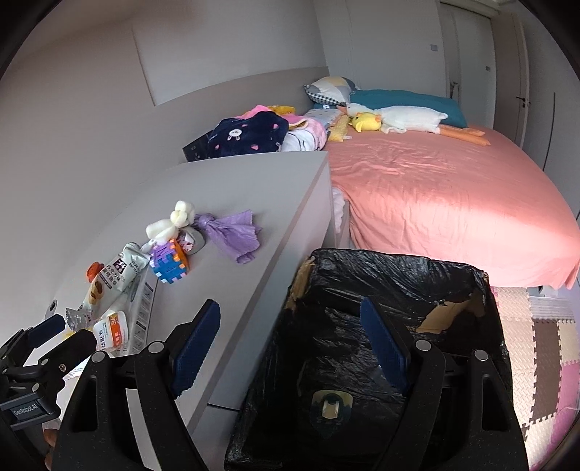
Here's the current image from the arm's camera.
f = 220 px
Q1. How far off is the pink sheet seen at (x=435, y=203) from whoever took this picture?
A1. About 0.716m

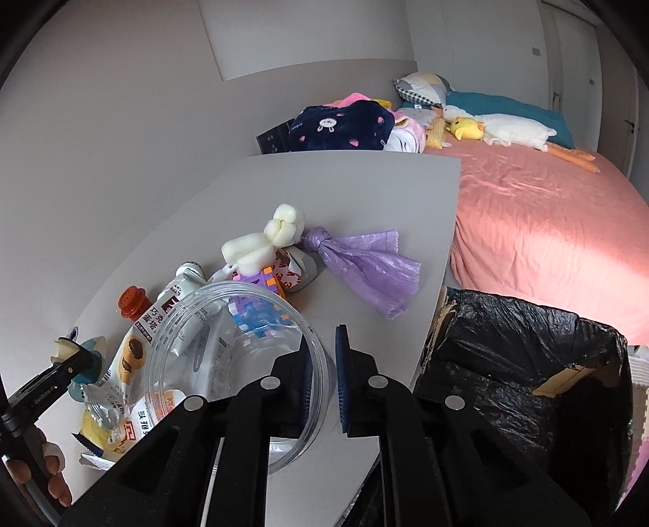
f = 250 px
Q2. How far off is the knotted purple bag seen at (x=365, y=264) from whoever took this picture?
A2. About 0.194m

